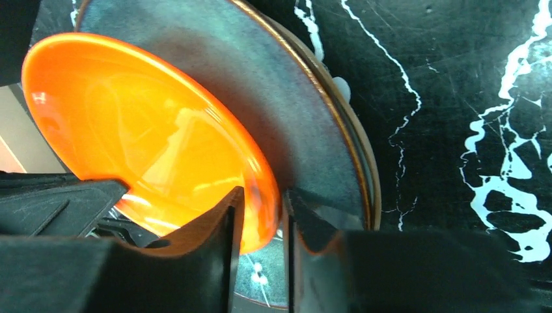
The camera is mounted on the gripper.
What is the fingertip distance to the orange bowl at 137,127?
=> 9.0 cm
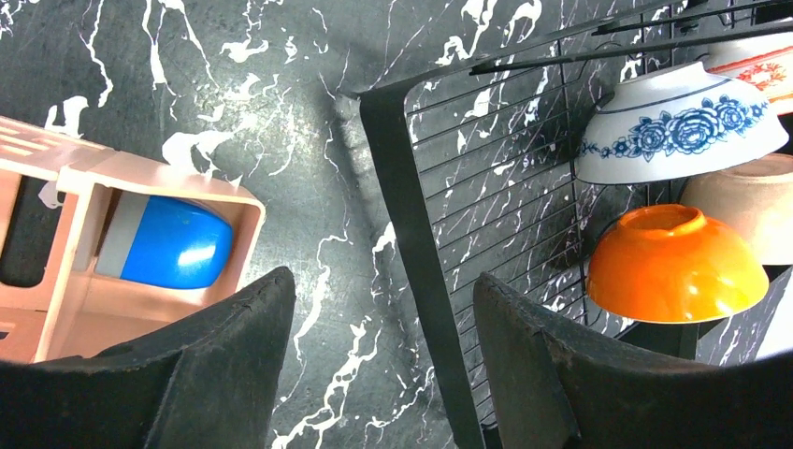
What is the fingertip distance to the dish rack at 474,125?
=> 16.9 cm
